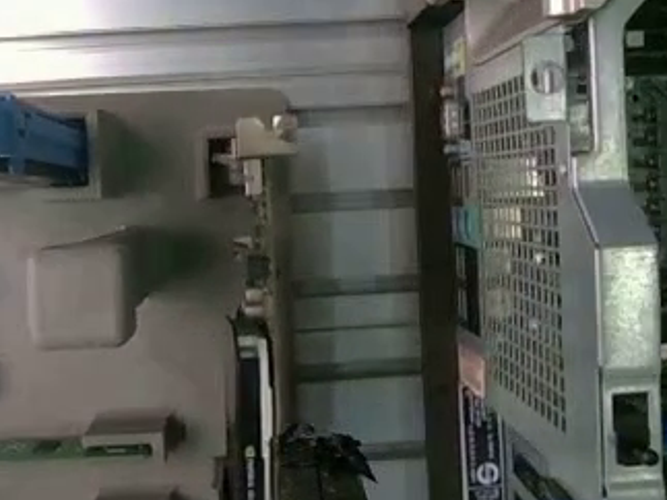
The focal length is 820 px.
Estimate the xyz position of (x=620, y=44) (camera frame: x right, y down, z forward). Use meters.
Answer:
(0.080, -0.057, 0.230)

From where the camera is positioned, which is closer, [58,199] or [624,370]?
[624,370]

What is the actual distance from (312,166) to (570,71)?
6.57 inches

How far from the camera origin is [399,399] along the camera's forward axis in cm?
38.9

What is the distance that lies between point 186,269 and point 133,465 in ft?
0.307

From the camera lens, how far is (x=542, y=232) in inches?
10.07

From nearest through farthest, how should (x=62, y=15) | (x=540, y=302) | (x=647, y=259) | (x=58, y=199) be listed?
(x=647, y=259)
(x=540, y=302)
(x=58, y=199)
(x=62, y=15)

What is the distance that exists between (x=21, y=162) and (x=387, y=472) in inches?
9.12

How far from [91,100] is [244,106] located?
0.069 meters

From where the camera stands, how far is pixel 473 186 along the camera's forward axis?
328 mm

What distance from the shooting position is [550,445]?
262 millimetres

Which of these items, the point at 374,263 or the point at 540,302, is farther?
the point at 374,263

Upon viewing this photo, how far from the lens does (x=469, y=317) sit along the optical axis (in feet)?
1.140

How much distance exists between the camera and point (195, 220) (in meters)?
0.368

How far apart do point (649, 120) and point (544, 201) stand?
146 mm

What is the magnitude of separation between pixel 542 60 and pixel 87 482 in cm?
27.4

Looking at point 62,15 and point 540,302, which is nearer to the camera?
point 540,302

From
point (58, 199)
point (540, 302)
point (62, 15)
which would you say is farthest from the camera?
point (62, 15)

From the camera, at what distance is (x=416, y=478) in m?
0.392

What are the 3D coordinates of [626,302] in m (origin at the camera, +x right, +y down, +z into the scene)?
(0.077, 0.014, 0.219)

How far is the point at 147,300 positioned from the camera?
36.9 cm

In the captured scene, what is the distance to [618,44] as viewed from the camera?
23.0cm

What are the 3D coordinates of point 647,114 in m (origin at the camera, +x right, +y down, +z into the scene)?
(0.140, -0.061, 0.370)
